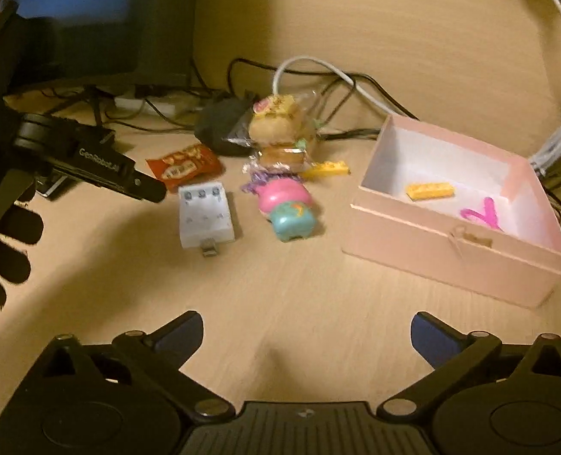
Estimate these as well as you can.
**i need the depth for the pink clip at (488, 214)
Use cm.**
approx. 31 centimeters

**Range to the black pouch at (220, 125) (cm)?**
approx. 36 centimeters

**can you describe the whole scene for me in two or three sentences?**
a light wooden table has a mix of small things on it, including a red packet, a white boxy item, a pink and teal object and something in clear plastic. an open pink box with a few small items inside sits on the right, and cables run along the back near a wood-look wall. black gripper parts show along the bottom and left edges.

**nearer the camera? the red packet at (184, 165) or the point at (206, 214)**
the point at (206, 214)

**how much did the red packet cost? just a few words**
can't tell from the photo

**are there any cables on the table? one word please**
yes

